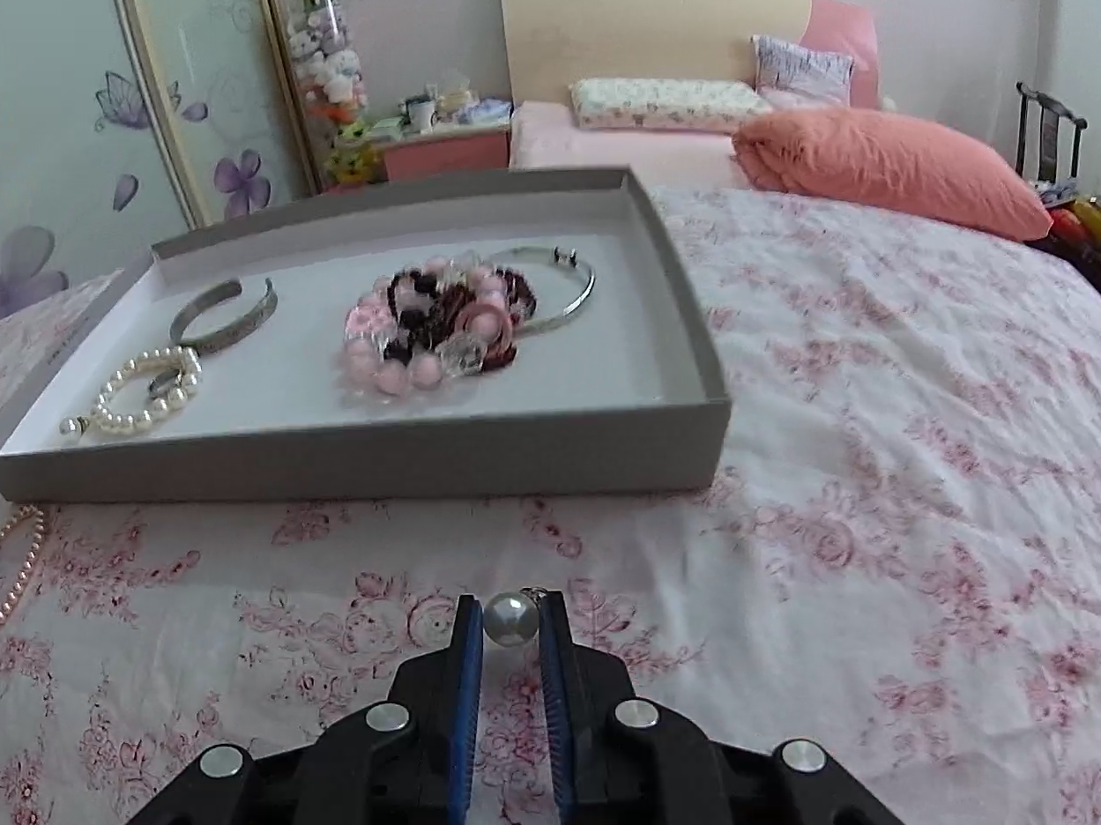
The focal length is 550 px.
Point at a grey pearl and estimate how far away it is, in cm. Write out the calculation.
Pixel: (509, 619)
Edges: (510, 592), (510, 646)
Size in pixels = 646 - 592 = 54 px
Real size ≈ 1.3 cm
Distance from the camera = focal length × real size / size in pixels = 550 × 1.3 / 54 = 13.2 cm
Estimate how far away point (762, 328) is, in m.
0.208
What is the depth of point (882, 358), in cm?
18.9
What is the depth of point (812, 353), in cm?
19.4
